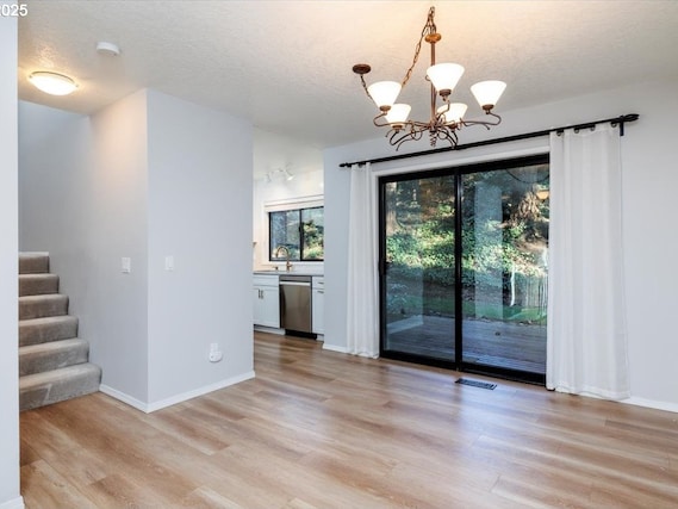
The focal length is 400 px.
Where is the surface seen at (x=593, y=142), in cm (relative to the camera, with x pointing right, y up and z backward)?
(205, 90, -318)

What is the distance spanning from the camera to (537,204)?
361cm

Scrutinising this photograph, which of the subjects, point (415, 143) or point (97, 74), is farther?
point (415, 143)

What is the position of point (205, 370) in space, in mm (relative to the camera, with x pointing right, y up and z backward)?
(-1154, -1003, -3560)

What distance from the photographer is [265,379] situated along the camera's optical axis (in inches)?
153

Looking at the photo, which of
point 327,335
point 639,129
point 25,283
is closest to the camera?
point 639,129

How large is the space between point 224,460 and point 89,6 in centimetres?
255

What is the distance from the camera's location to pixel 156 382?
3218mm

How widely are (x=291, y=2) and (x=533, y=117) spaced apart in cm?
246

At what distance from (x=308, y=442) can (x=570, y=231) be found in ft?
8.62

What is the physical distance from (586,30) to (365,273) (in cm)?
300

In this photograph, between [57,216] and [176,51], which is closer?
[176,51]

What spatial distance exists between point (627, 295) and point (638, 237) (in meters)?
0.45

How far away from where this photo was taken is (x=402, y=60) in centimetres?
264

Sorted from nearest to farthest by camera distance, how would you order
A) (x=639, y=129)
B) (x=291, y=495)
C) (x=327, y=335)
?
(x=291, y=495), (x=639, y=129), (x=327, y=335)

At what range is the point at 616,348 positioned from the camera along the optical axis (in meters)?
3.08

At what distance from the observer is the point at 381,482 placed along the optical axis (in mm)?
2141

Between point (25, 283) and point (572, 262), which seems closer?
point (572, 262)

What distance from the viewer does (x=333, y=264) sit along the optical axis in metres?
5.02

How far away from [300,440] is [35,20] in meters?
2.85

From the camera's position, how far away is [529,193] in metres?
3.65

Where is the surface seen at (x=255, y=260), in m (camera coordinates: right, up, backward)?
(-1.49, -0.11, -7.31)

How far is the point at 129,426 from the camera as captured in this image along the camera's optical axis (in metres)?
2.90
